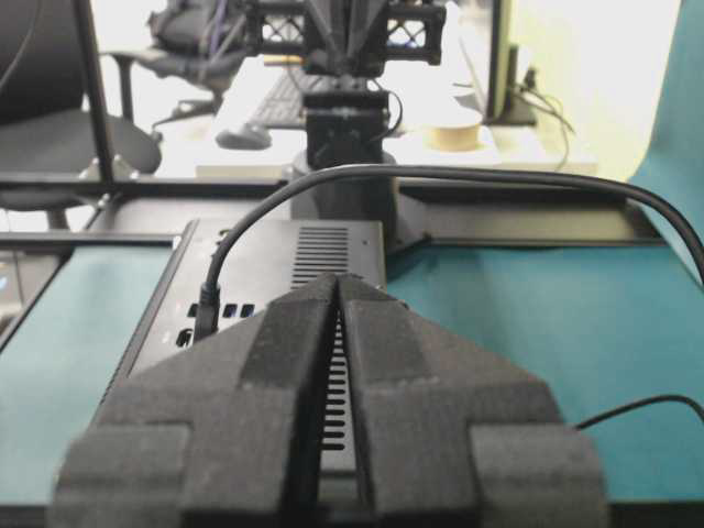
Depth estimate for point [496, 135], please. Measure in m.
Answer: 1.119 metres
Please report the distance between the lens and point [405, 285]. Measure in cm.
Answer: 68.9 centimetres
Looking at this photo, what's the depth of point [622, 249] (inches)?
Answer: 30.7 inches
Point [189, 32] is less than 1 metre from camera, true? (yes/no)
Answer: no
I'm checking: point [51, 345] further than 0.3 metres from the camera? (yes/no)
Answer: yes
